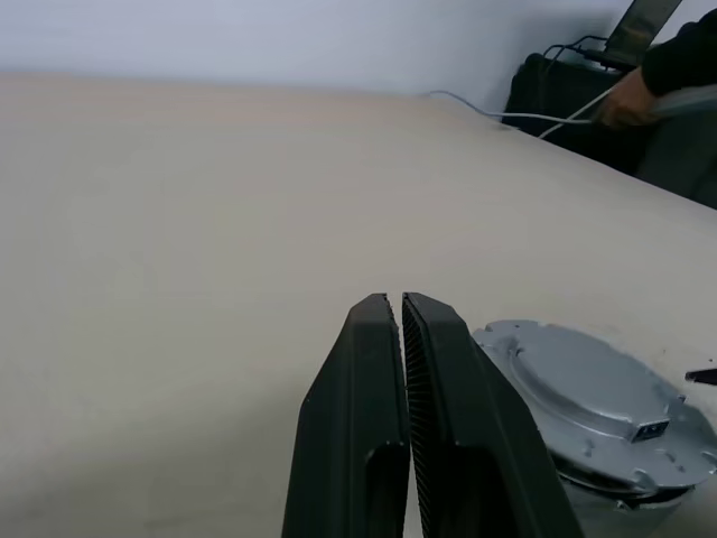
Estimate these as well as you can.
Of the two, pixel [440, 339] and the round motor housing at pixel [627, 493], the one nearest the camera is pixel [440, 339].
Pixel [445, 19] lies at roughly 791 mm from the camera.
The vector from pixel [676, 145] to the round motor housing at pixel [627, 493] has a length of 901 mm.
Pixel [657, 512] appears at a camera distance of 139 mm.
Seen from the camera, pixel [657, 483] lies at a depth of 131 mm.
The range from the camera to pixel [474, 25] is 814 mm.
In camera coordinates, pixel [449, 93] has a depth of 856 mm.
